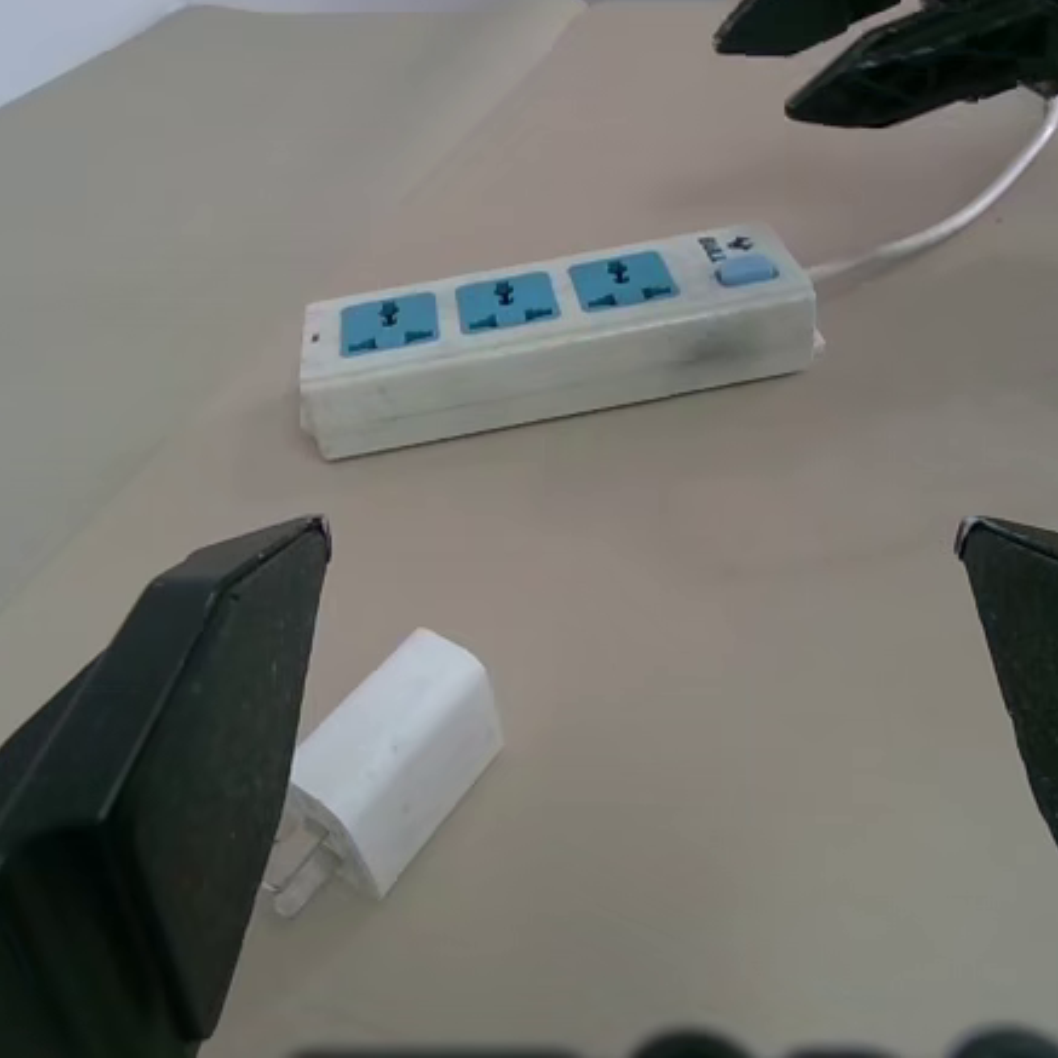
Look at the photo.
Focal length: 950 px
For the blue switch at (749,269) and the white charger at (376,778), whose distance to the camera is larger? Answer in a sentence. Of the blue switch at (749,269) and the white charger at (376,778), the one farther from the camera is the blue switch.
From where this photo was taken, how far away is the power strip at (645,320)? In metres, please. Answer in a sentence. The power strip at (645,320) has a depth from the camera of 0.317 metres.
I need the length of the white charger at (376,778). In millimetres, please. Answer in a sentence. The overall length of the white charger at (376,778) works out to 70 millimetres.
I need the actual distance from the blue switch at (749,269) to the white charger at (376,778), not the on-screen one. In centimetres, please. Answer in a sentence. The distance separating the blue switch at (749,269) and the white charger at (376,778) is roughly 21.3 centimetres.
